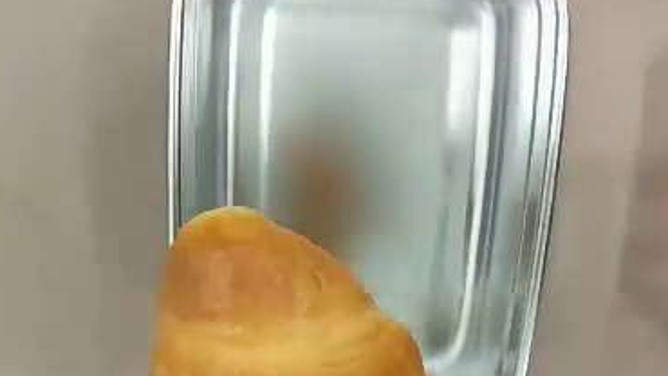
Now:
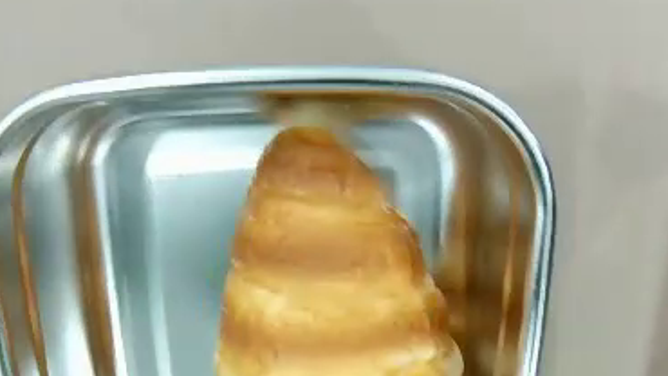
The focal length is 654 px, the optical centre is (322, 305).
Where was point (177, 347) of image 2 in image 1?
[275, 164]
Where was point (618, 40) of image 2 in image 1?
out of view
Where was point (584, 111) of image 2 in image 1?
[578, 10]
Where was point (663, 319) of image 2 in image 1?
[639, 170]
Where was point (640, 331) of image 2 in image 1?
[622, 178]
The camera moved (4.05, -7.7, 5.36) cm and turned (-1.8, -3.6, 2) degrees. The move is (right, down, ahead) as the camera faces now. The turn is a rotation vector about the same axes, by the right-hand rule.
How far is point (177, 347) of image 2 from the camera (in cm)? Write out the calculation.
In image 1: (275, 164)
Lens distortion: small
With the camera's turn undone = (275, 164) rotated by (1.8, 3.6, -2) degrees = (311, 144)
Shift in y = 144 − 347 = -203 px
Pixels from centre = 144 − 305 = -161 px
Depth = (focal length × move down − pixels from centre × move ahead) / shift = (654 × (-7.7) − (-161) × 5.36) / (-203) = (-5035.8 − (-862.96)) / (-203) = -4172.84 / (-203) = 20.6 cm
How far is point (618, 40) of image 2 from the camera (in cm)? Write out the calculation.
In image 1: out of view, so can't triangulate
Depth ≈ 16.5 cm
